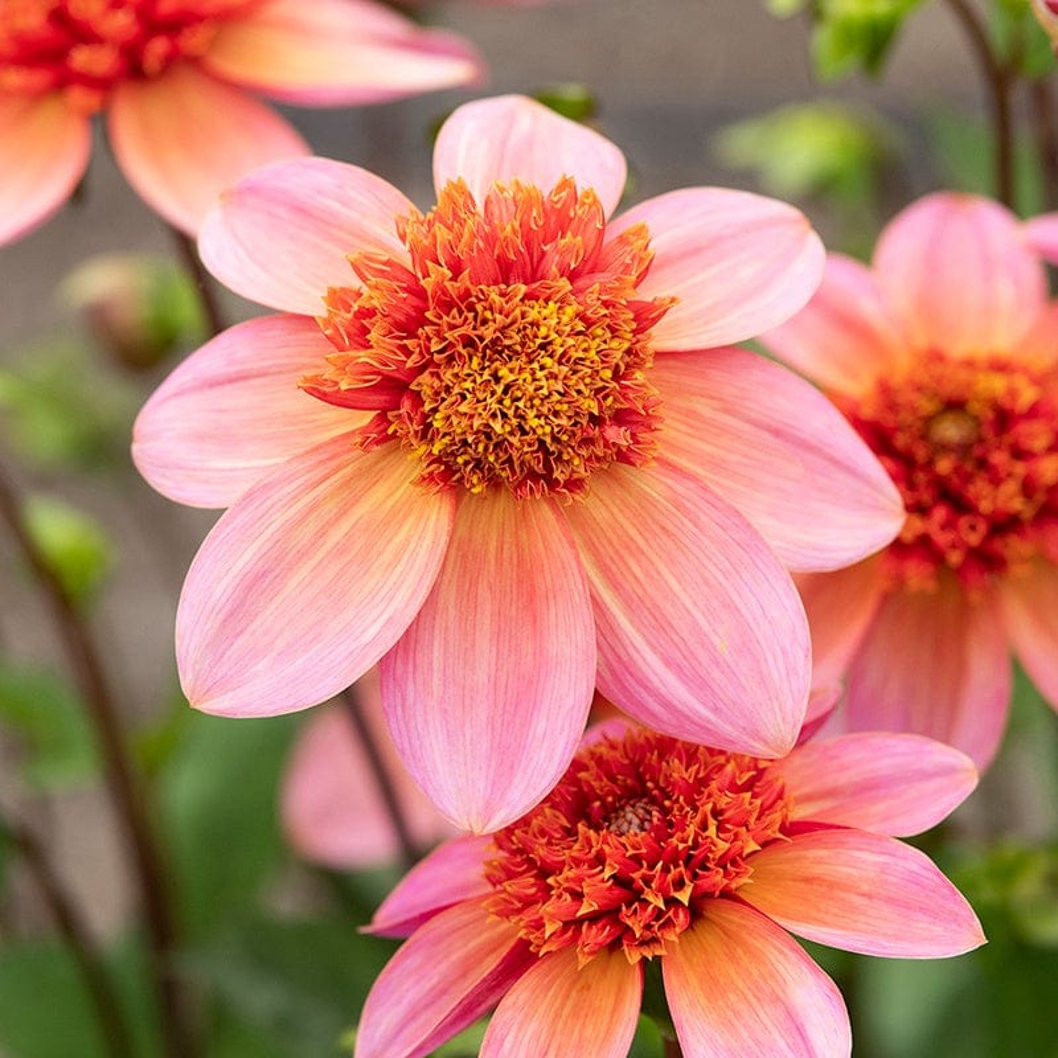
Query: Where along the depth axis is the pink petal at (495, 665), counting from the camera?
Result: Looks like 28 cm.
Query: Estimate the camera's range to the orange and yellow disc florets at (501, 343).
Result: The camera is 29 cm from the orange and yellow disc florets at (501, 343).
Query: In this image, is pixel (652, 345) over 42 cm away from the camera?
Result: No
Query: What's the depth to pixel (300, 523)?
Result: Approximately 29 cm.
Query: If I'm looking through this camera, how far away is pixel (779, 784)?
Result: Close to 29 cm.
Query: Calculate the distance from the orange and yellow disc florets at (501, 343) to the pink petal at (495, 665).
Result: Somewhere around 4 cm.
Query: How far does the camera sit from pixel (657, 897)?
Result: Looks like 28 cm.
